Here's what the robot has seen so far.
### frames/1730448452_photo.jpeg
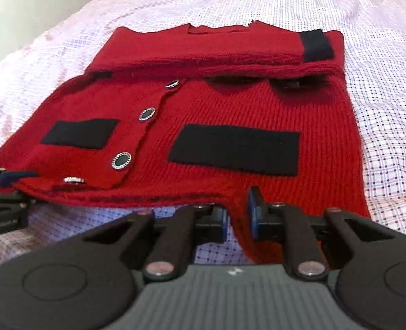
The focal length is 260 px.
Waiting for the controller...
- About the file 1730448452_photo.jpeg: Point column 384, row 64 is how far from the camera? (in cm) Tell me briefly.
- Close to 28.4 cm.
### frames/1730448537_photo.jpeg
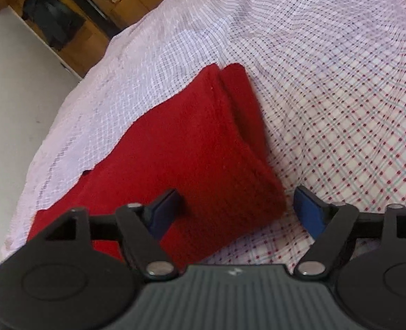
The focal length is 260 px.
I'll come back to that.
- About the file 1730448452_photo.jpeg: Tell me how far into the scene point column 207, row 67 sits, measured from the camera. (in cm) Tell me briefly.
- Close to 32.7 cm.
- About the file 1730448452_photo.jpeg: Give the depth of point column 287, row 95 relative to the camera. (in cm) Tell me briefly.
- 27.4 cm from the camera.
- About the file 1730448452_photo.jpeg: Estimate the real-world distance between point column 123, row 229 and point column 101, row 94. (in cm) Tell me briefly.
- Approximately 32.8 cm.
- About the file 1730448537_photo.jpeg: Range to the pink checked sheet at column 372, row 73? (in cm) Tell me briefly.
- Depth: 13.5 cm.
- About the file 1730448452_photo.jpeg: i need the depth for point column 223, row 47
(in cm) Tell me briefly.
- It's about 34.1 cm away.
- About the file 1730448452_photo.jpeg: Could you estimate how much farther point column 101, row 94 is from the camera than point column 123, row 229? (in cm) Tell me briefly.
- 27.5 cm.
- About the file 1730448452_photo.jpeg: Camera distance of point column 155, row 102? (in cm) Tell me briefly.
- Point column 155, row 102 sits about 30.6 cm away.
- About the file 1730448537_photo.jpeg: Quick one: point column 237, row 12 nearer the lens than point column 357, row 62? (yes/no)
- no
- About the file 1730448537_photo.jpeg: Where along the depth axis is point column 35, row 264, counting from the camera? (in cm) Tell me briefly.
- Approximately 5.5 cm.
